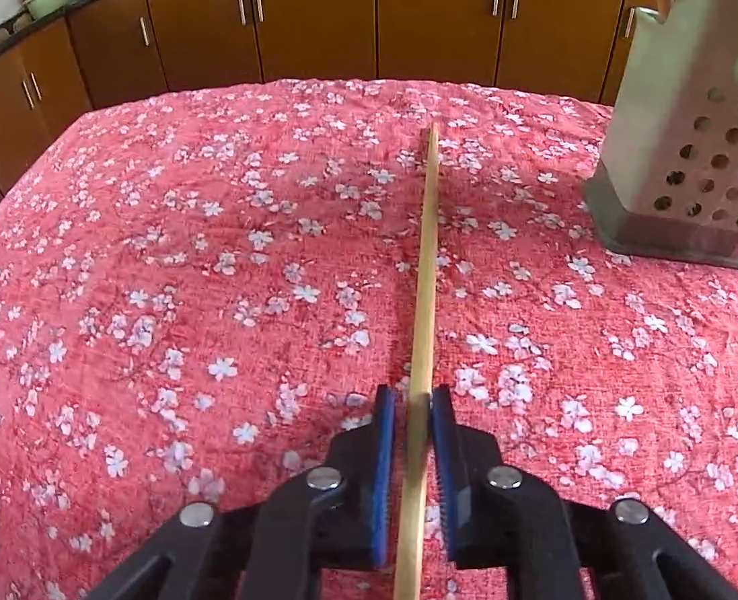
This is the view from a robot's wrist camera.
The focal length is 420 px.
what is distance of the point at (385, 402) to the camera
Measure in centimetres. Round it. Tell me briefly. 11 centimeters from the camera.
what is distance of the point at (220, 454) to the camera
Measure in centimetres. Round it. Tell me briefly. 12 centimeters from the camera.
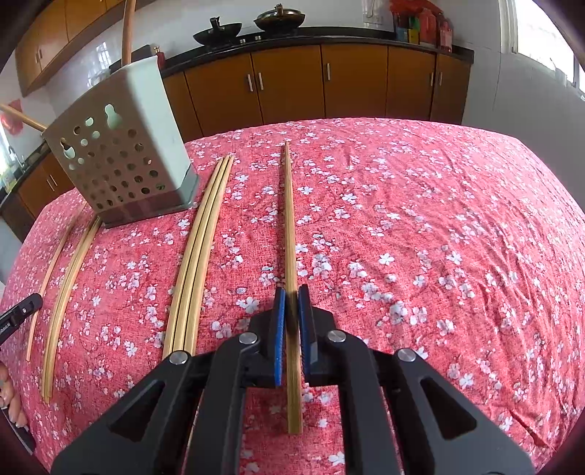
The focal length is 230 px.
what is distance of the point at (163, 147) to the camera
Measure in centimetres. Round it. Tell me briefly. 16 centimeters from the camera.
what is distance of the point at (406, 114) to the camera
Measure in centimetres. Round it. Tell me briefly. 125 centimeters from the camera.
